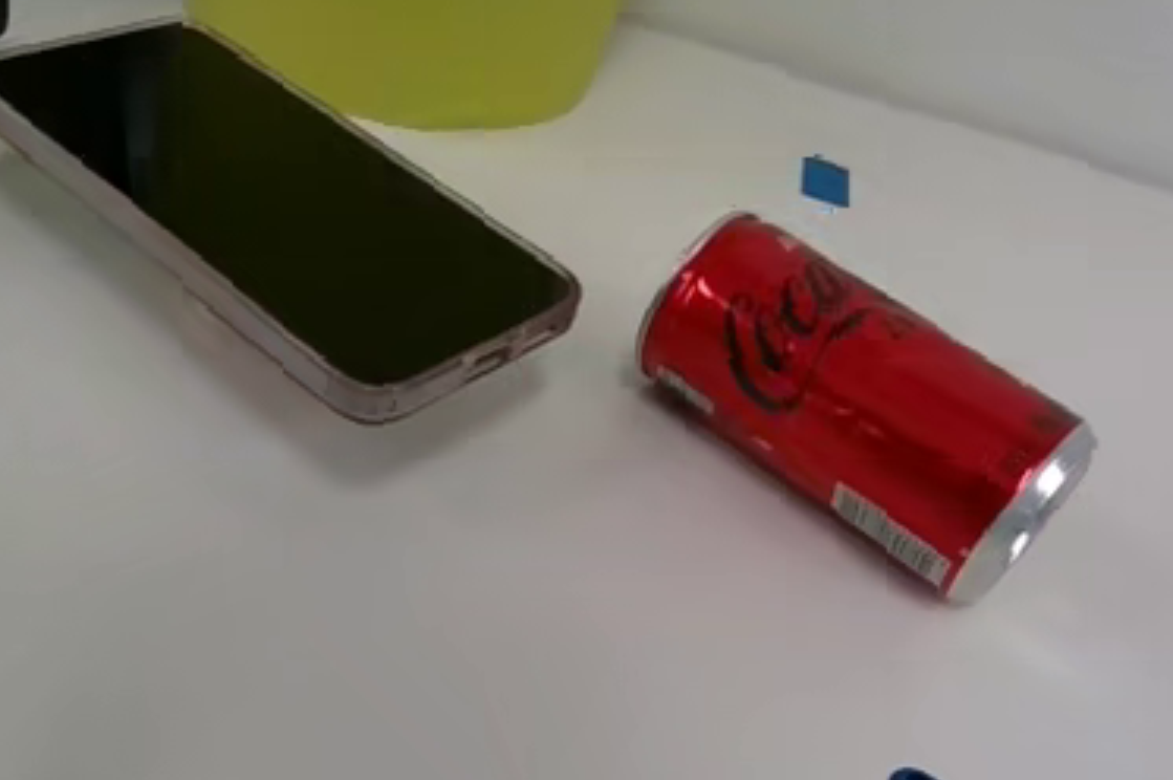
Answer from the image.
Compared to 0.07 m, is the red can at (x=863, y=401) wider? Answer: no
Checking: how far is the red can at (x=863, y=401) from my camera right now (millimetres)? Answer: I'd estimate 294 mm.
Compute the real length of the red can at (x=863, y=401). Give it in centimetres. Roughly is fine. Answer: Best guess, 11 cm.
